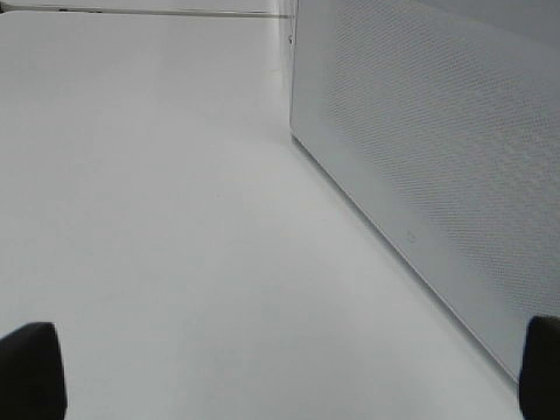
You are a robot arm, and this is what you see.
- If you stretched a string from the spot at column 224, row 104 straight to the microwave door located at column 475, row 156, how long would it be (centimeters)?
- 30.4 cm
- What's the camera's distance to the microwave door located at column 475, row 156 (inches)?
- 12.6 in
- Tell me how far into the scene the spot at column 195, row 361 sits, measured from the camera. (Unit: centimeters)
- 38.3 cm
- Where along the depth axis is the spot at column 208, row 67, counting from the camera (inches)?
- 24.0 in
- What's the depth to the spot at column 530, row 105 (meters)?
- 0.273 m
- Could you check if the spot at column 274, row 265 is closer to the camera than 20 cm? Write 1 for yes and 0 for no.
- 0
